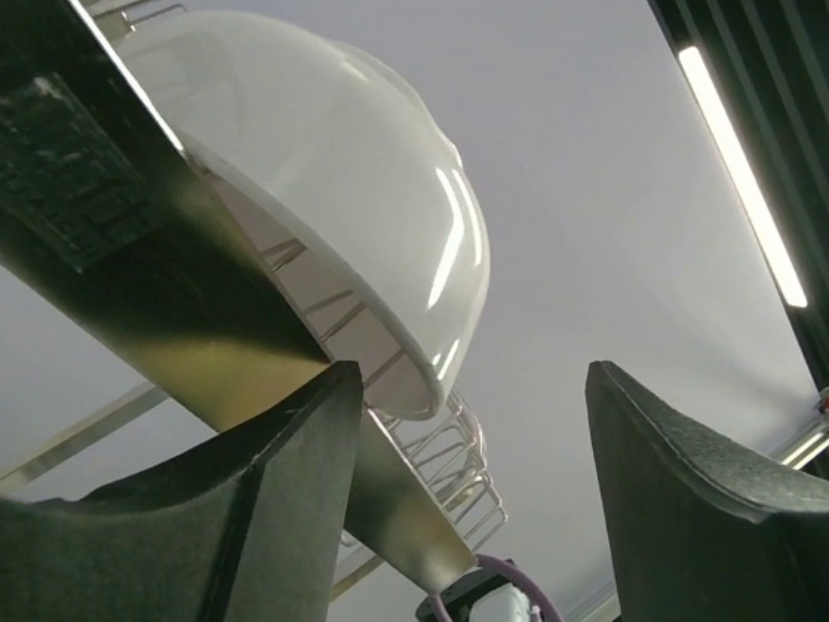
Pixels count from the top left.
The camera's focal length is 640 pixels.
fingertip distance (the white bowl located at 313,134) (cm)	6.4
